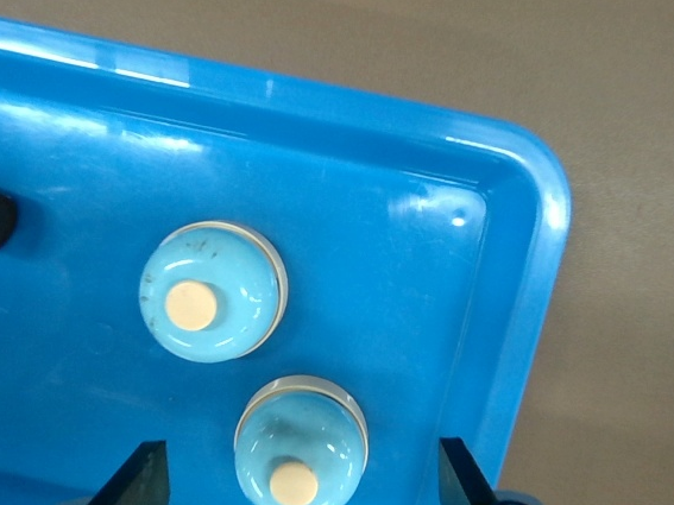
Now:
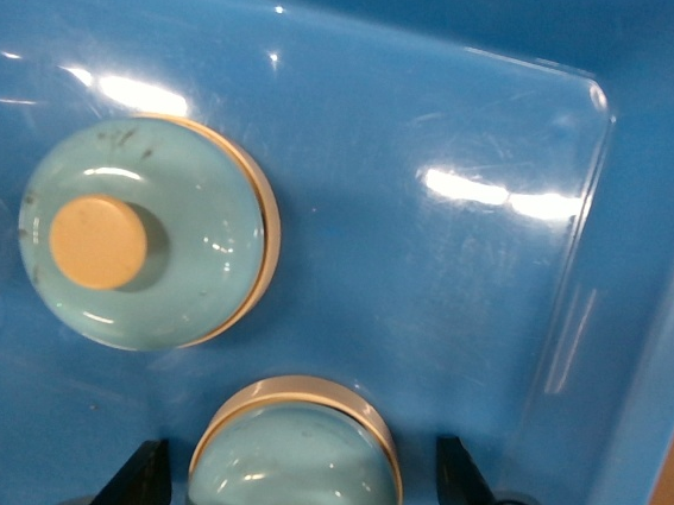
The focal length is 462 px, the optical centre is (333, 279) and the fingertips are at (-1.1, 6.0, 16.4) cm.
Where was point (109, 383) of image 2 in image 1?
[183, 382]
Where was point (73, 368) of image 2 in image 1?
[158, 374]
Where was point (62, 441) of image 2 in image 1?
[150, 421]
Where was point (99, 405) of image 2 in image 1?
[175, 397]
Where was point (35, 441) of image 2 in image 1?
[133, 422]
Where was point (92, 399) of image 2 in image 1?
[170, 394]
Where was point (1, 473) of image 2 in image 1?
[111, 443]
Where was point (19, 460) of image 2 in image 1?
[123, 434]
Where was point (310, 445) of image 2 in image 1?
[308, 415]
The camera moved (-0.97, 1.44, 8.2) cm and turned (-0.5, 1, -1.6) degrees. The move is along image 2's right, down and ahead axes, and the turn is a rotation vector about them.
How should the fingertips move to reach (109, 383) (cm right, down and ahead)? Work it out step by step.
Same point in image 1: (183, 382)
Lens distortion: small
Without the rotation = (183, 382) rotated by (0.5, -1, 1.6) degrees = (172, 374)
Parallax in x = 172 - 109 = 63 px
Pixels from centre = 172 - 333 = -161 px
Depth = (focal length · move right - pixels from centre · move ahead) / parallax = (462 · (-0.97) - (-161) · 8.2) / 63 = (-448.14 - (-1320.2)) / 63 = 872.06 / 63 = 13.8 cm
Right of the camera = (x - centre x) · depth / focal length = (109 - 333) · 13.8 / 462 = -6.7 cm
Down from the camera = (y - centre y) · depth / focal length = (383 - 279) · 13.8 / 462 = 3.1 cm
Offset = (right, down, depth) - fingertips = (-6.7, 3.1, 13.8) - (-1.1, 6.0, 16.4) = (-5.6, -2.9, -2.6) cm
If I closed now, would that point be between the fingertips? no
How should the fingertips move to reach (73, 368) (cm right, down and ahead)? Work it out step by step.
Same point in image 1: (158, 374)
Lens distortion: small
Without the rotation = (158, 374) rotated by (0.5, -1, 1.6) degrees = (146, 365)
Parallax in x = 146 - 73 = 73 px
Pixels from centre = 146 - 333 = -187 px
Depth = (focal length · move right - pixels from centre · move ahead) / parallax = (462 · (-0.97) - (-187) · 8.2) / 73 = (-448.14 - (-1533.4)) / 73 = 1085.26 / 73 = 14.9 cm
Right of the camera = (x - centre x) · depth / focal length = (73 - 333) · 14.9 / 462 = -8.4 cm
Down from the camera = (y - centre y) · depth / focal length = (368 - 279) · 14.9 / 462 = 2.9 cm
Offset = (right, down, depth) - fingertips = (-8.4, 2.9, 14.9) - (-1.1, 6.0, 16.4) = (-7.3, -3.1, -1.5) cm
If I closed now, would that point be between the fingertips? no
